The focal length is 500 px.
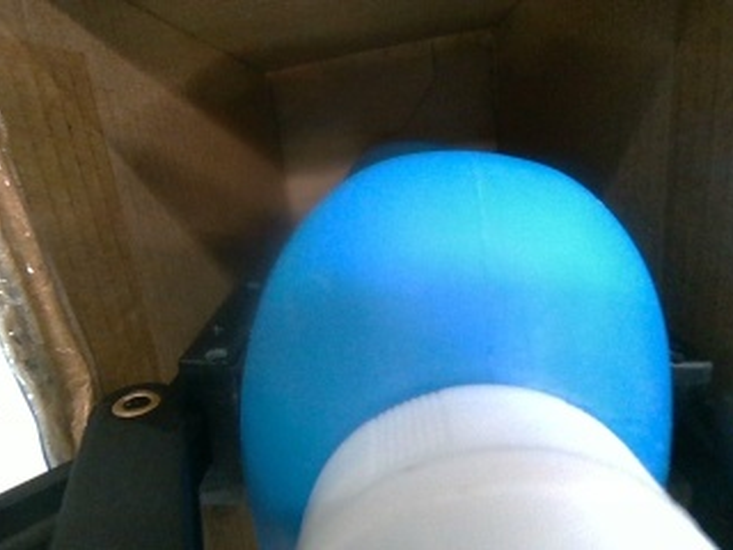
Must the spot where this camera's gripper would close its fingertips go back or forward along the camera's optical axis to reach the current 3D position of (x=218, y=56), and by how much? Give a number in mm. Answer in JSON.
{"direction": "forward", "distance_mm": 30}

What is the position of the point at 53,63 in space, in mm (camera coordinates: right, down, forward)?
(-44, -30, 70)

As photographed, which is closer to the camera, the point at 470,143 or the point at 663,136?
the point at 663,136

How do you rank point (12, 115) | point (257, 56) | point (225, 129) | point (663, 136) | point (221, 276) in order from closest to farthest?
1. point (12, 115)
2. point (663, 136)
3. point (221, 276)
4. point (225, 129)
5. point (257, 56)

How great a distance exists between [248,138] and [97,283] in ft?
0.329

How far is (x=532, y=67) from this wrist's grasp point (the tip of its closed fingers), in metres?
0.087

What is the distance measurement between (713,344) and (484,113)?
148 millimetres

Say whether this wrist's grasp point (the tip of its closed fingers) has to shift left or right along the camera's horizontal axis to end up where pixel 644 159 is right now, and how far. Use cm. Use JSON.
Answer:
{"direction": "right", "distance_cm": 4.0}

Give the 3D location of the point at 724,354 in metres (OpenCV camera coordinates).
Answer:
(0.051, 0.011, 0.070)

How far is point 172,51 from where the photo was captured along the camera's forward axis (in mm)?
111

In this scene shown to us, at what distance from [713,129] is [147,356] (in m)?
0.094

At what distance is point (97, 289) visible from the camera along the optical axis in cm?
7.4

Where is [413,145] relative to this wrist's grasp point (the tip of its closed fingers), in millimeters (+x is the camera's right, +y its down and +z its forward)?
(8, -60, 92)

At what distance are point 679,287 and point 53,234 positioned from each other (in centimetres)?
9.5

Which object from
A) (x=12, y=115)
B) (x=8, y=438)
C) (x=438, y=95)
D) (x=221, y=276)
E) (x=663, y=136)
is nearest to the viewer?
(x=12, y=115)

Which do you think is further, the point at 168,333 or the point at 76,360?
the point at 168,333

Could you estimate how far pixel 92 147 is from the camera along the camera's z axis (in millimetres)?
77

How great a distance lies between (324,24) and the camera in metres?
0.138

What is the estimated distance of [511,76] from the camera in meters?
0.172

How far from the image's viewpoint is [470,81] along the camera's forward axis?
19.6 centimetres

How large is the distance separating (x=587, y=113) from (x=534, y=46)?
42 millimetres

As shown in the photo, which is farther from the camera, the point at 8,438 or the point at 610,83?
the point at 8,438

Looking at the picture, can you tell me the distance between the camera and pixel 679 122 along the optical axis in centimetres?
7.9

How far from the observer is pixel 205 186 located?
12.3cm

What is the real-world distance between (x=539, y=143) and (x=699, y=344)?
91 millimetres

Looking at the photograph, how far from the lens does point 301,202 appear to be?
0.214m

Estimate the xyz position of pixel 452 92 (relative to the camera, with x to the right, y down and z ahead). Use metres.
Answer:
(0.034, -0.073, 0.198)
